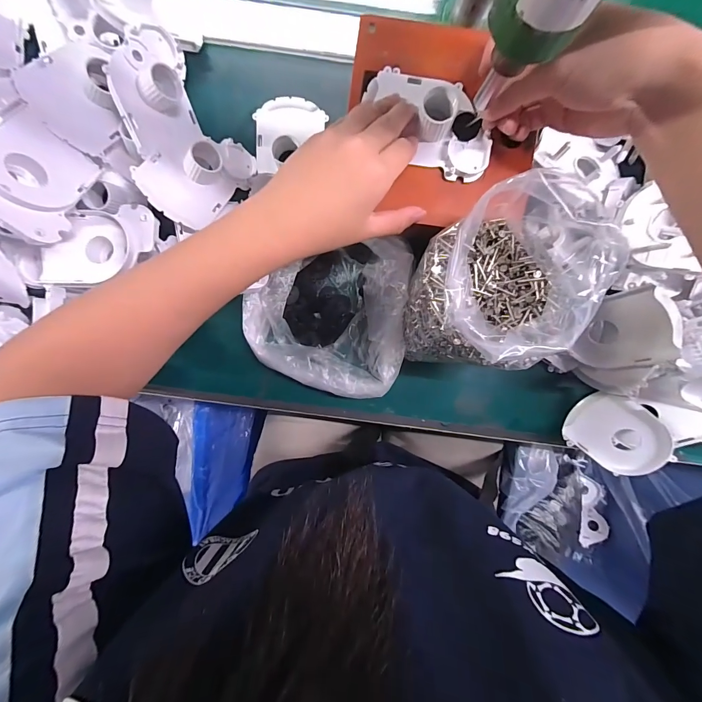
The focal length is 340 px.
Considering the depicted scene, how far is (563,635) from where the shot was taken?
0.175 metres

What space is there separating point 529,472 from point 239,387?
0.435m

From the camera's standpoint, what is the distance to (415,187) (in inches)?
10.66

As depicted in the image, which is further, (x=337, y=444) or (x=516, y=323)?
(x=337, y=444)

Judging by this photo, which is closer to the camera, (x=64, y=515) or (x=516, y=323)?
(x=64, y=515)

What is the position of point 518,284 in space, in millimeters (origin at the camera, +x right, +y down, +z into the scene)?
(128, -51, 260)

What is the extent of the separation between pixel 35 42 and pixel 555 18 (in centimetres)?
41.2

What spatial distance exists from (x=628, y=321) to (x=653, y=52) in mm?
195

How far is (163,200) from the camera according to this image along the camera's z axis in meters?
0.285

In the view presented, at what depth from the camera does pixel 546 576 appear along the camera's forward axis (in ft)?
0.671

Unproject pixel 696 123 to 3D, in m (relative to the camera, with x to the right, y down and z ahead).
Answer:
(0.186, -0.122, 0.184)

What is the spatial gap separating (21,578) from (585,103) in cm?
39.1

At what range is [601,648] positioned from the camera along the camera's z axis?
0.553 feet

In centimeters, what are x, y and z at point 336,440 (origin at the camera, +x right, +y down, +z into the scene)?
(-2.2, 13.2, 50.7)

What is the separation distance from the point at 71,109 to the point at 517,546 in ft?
1.543

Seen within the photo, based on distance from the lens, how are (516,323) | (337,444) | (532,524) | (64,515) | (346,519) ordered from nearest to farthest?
(64,515) → (346,519) → (516,323) → (337,444) → (532,524)

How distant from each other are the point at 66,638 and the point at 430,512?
21.4 centimetres

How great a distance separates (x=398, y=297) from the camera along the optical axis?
0.913 ft

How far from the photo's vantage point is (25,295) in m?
0.300

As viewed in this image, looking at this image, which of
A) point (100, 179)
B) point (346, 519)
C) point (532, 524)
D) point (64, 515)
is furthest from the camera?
point (532, 524)

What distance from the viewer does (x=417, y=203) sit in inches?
10.75

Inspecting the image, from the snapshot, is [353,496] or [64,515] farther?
[353,496]

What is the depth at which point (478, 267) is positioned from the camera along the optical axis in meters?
0.258
